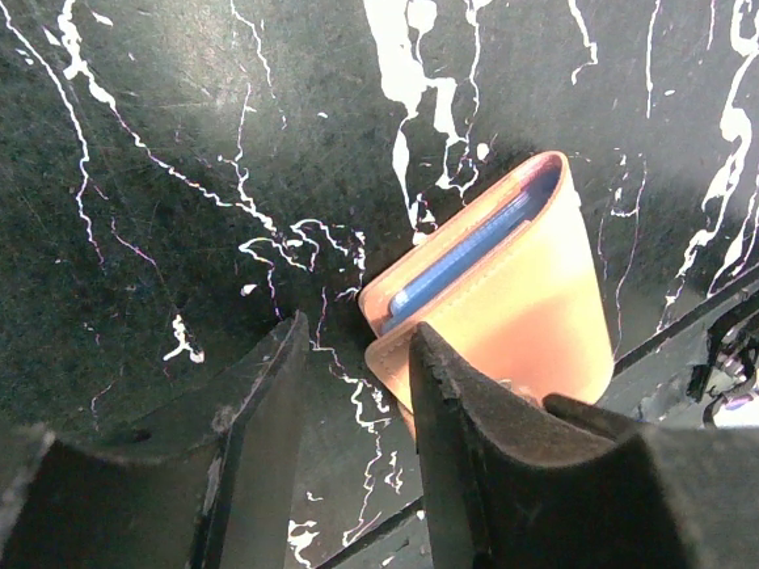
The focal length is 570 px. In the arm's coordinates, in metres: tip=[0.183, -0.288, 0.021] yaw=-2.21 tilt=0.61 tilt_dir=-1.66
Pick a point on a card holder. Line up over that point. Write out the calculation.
Card holder: pixel (497, 277)
Where the gripper would land: (338, 311)
Error right in the image ≈ 0.039 m
Error up in the image ≈ 0.010 m
Image right, in the arm's axes = (cos(yaw), sin(yaw)) = (cos(-2.21), sin(-2.21)) = (-0.597, -0.803)
Image up, in the arm's axes = (-sin(yaw), cos(yaw)) = (0.803, -0.597)
Move = error right × image right + error up × image up = 0.039 × (-0.597, -0.803) + 0.010 × (0.803, -0.597) = (-0.015, -0.037) m
New position = tip + move = (0.183, -0.288) + (-0.015, -0.037) = (0.168, -0.325) m
Length of the move = √((-0.015)² + (-0.037)²) = 0.040 m
Already lined up (within 0.02 m)? 0.040 ≥ 0.02, so no
